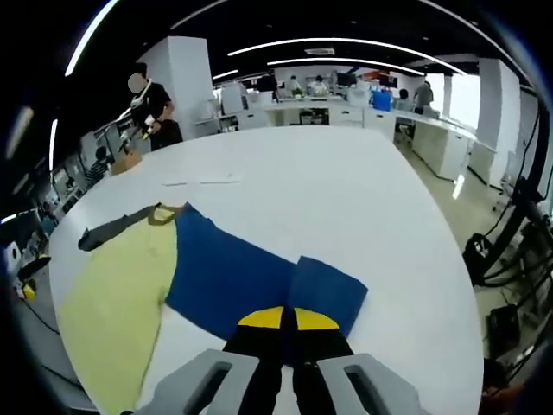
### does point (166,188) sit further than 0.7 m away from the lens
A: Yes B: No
B

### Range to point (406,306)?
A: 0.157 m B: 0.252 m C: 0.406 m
A

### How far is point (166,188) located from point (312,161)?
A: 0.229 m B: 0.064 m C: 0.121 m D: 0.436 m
D

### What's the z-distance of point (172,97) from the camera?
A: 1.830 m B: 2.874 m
A

